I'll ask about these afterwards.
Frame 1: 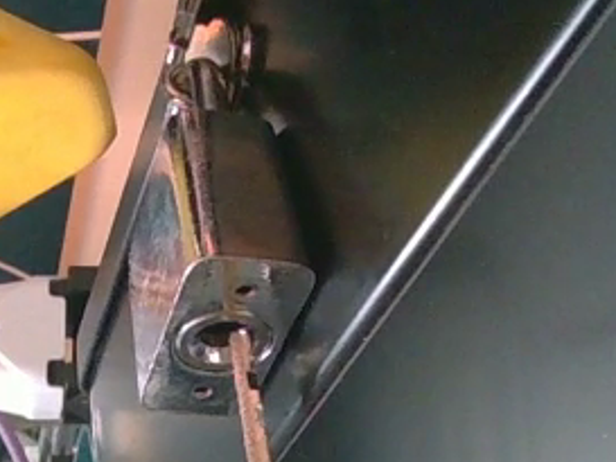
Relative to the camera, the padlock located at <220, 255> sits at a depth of 10.0 cm.
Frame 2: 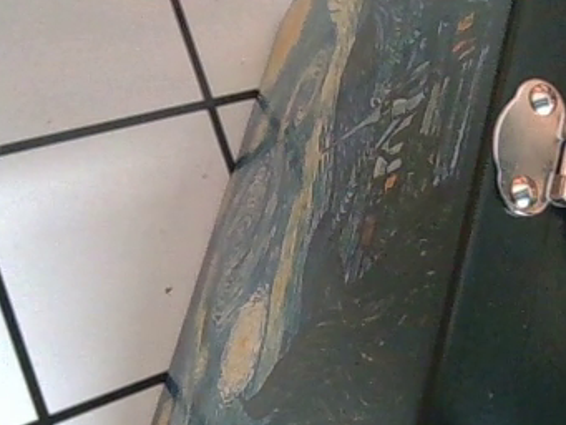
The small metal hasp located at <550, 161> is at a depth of 10.5 cm.
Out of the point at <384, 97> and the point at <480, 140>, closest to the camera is the point at <480, 140>.
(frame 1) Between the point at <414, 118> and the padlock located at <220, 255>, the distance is 2.7 cm.
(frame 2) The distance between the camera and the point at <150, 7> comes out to 27.9 cm.
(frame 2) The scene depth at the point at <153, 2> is 28.0 cm.
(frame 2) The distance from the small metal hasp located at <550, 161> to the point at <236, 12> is 21.4 cm.
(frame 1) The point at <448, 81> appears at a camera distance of 8.4 cm.
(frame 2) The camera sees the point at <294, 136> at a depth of 20.3 cm.
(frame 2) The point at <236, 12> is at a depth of 29.3 cm.
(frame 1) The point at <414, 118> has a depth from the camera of 8.9 cm.
